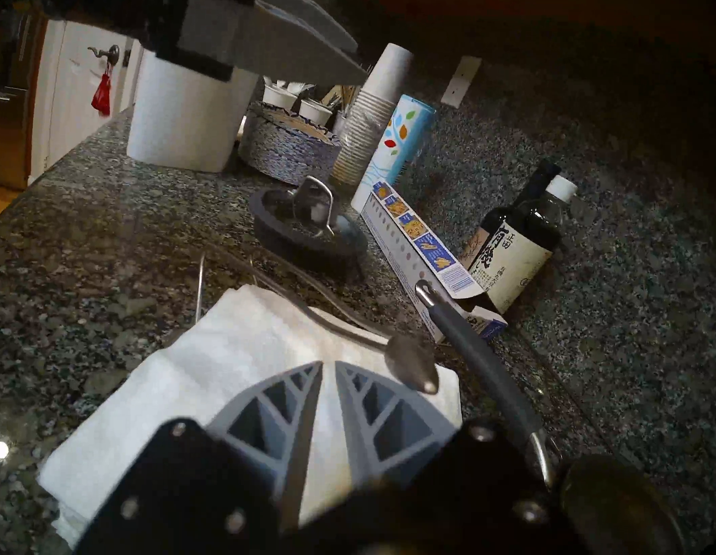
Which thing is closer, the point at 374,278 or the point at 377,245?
the point at 374,278

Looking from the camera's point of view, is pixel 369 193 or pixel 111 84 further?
pixel 111 84

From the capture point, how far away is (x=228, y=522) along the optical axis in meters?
0.050

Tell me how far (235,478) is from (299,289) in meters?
0.268

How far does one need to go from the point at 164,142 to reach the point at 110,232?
195 mm

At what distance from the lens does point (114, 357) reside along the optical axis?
177mm

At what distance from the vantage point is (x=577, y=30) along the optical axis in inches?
17.28

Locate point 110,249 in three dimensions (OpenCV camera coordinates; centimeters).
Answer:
(-20.6, -2.4, 24.6)

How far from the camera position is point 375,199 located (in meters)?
0.553

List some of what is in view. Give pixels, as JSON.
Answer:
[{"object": "black stopper", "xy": [306, 230]}]

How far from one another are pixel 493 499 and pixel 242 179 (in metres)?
0.523

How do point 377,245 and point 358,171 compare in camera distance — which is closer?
point 377,245

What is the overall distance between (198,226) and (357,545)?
0.346m

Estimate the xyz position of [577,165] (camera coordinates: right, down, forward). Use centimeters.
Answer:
(30.8, -15.5, 43.6)

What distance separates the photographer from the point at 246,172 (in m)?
0.520

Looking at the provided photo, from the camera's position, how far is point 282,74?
0.129 m

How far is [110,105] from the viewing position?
950mm

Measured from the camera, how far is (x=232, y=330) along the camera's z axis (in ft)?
0.587
